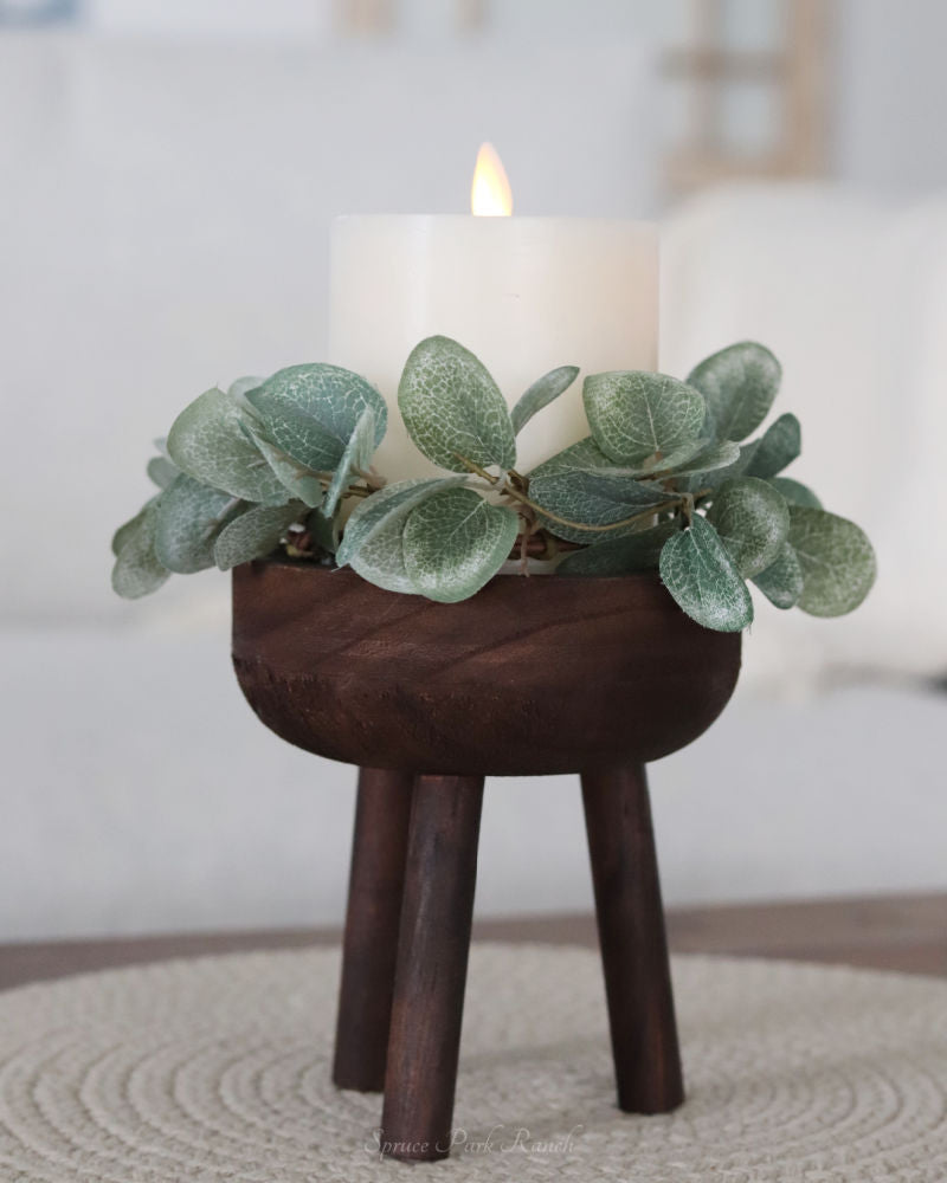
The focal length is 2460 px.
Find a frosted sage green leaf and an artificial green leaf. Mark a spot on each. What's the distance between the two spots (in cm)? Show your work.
Frosted sage green leaf: pixel (316, 412), depth ≈ 66.3 cm
Artificial green leaf: pixel (593, 503), depth ≈ 65.6 cm
Offset in the image plane ≈ 7.8 cm
Depth offset = 66.3 - 65.6 = 0.7 cm
Distance = √(offset in the image plane² + depth offset²) = √(7.8² + 0.7²) = 7.8 cm
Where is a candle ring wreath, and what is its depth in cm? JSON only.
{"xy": [491, 508], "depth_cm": 65.2}
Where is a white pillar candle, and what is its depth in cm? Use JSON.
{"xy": [493, 309], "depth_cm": 68.7}
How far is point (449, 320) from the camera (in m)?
0.689
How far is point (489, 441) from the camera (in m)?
0.658
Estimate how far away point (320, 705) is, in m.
0.671
